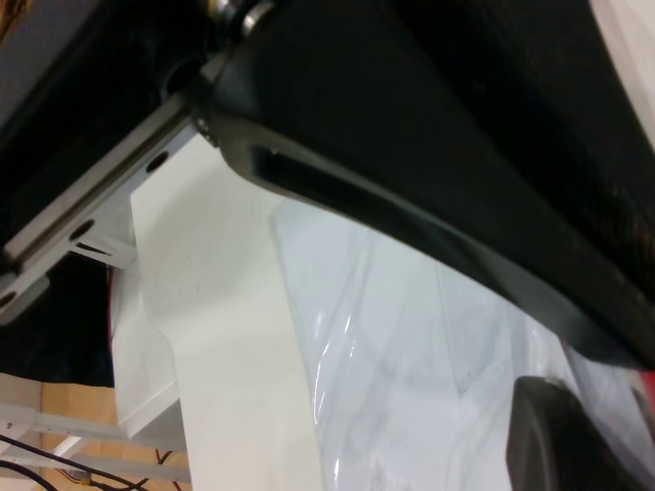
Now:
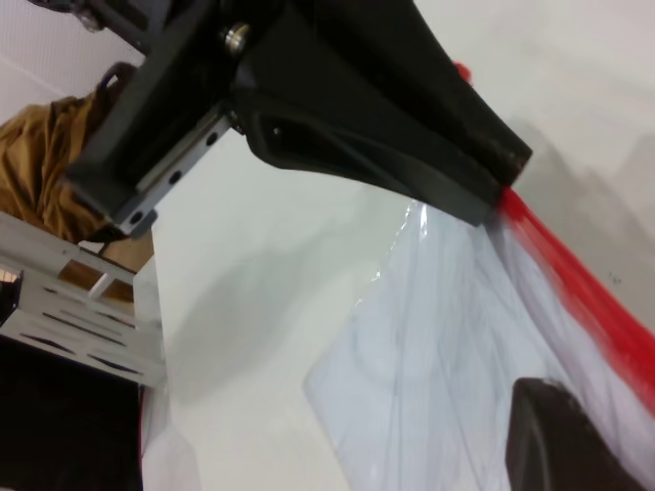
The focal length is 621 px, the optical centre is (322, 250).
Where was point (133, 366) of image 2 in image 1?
[101, 246]
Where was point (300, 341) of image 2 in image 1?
[294, 234]
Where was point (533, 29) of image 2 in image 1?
out of view
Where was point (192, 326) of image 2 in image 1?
[168, 210]
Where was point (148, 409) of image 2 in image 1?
[119, 291]
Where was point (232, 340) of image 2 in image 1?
[214, 228]
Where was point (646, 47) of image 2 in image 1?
out of view
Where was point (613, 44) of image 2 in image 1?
out of view
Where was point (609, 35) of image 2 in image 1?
out of view
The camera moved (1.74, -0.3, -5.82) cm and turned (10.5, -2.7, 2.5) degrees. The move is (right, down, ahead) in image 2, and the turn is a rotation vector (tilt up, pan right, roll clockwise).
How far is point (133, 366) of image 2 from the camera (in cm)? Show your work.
In image 1: (101, 246)
Lens distortion: small
Without the rotation = (101, 246) rotated by (-10.5, 2.7, -2.5) degrees = (133, 369)
Shift in y = 369 - 366 = 3 px, too small to triangulate
Depth by eye ≈ 110.6 cm
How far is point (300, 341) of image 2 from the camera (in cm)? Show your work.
In image 1: (294, 234)
Lens distortion: small
Without the rotation = (294, 234) rotated by (-10.5, 2.7, -2.5) degrees = (325, 349)
Shift in x = 325 - 300 = 25 px
Pixels from centre = 325 - 322 = 3 px
Depth = (focal length * move right - pixels from centre * move ahead) / shift = (621 * 1.74 - 3 * (-5.82)) / 25 = (1080.54 - (-17.46)) / 25 = 1098 / 25 = 43.9 cm
